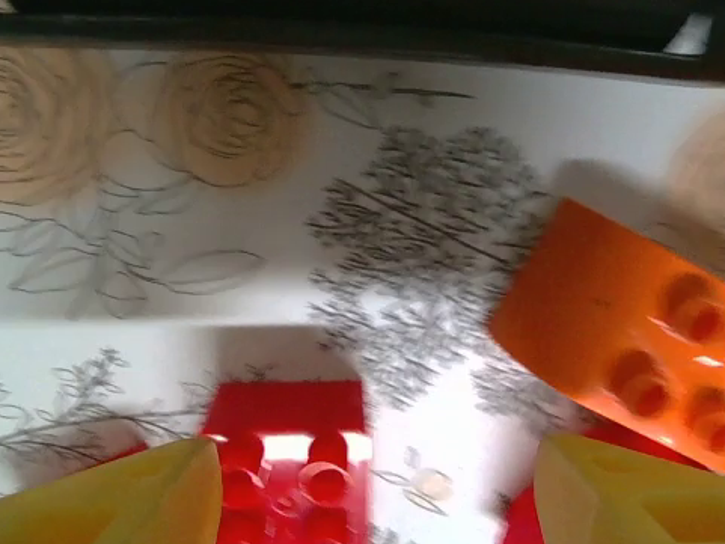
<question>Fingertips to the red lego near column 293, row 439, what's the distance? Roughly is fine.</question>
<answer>2 cm</answer>
